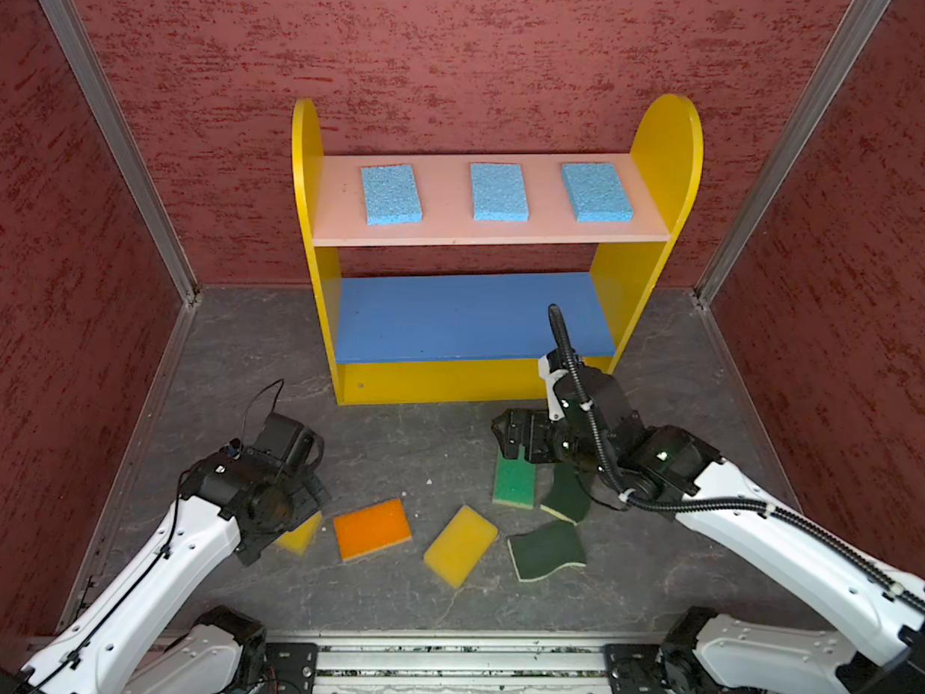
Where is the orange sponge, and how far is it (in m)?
(361, 532), 0.875 m
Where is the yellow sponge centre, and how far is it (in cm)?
(456, 555), 85.5 cm
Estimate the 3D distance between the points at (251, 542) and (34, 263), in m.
0.508
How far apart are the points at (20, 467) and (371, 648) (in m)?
0.563
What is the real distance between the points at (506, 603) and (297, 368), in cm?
58.6
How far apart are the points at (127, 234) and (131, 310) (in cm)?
14.6
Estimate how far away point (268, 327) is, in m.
1.176
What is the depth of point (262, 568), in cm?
85.4
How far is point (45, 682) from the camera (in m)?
0.400
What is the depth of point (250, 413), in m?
1.029
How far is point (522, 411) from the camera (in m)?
0.698
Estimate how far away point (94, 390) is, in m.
0.936
